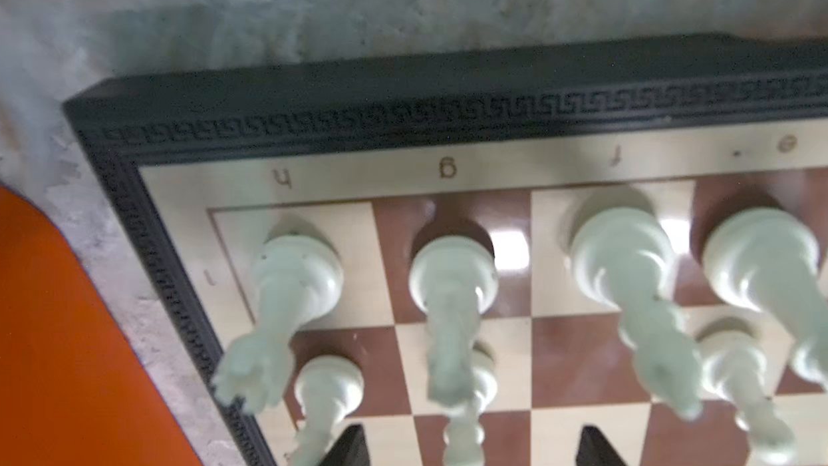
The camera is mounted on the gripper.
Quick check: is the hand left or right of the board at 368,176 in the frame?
right
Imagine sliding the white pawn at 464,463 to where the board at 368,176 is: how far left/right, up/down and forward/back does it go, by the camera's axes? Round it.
left: 1 inch, then up: 2 inches, then forward: 0 inches
